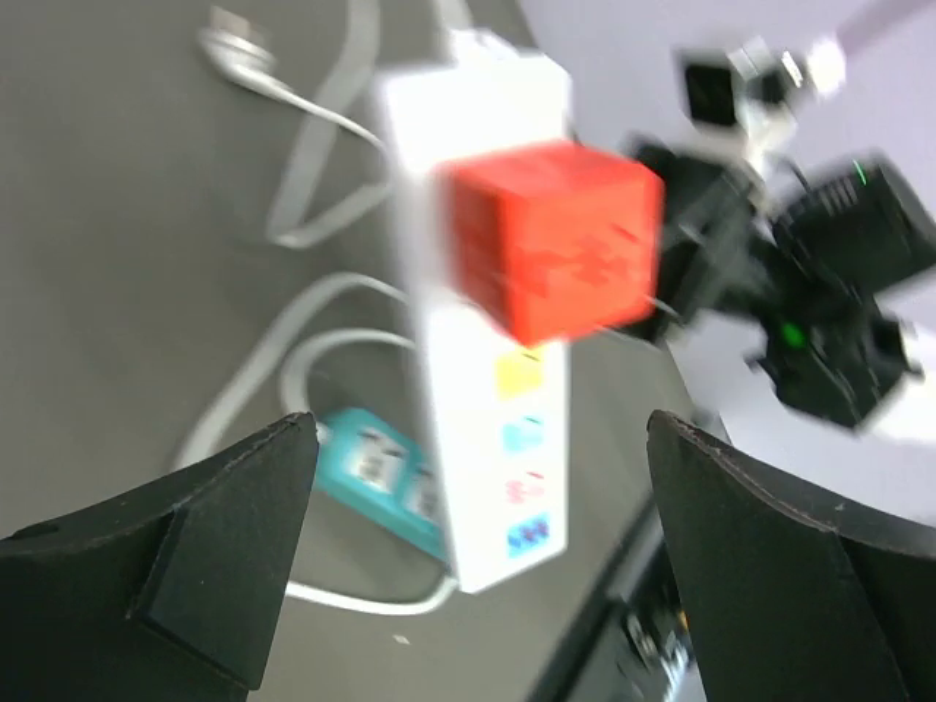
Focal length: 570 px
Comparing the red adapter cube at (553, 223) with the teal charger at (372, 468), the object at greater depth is the teal charger.
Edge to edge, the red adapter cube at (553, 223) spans 82 mm.
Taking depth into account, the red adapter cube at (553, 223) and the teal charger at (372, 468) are 222 mm apart.
